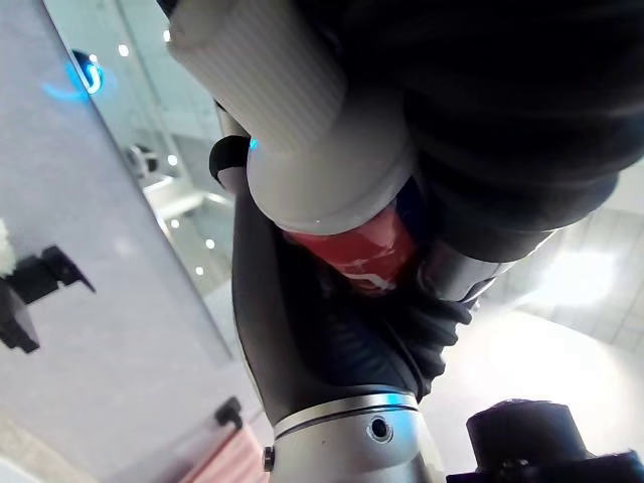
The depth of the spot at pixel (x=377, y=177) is 6.6 cm.
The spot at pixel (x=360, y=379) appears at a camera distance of 8.8 cm.
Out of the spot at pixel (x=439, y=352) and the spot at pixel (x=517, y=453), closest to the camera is the spot at pixel (x=517, y=453).
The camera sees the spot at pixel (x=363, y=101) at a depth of 6.5 cm.
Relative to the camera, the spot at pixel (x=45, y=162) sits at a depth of 36.6 cm.
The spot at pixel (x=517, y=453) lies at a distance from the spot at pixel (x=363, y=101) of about 8.2 cm.
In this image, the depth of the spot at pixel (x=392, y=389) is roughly 8.9 cm.
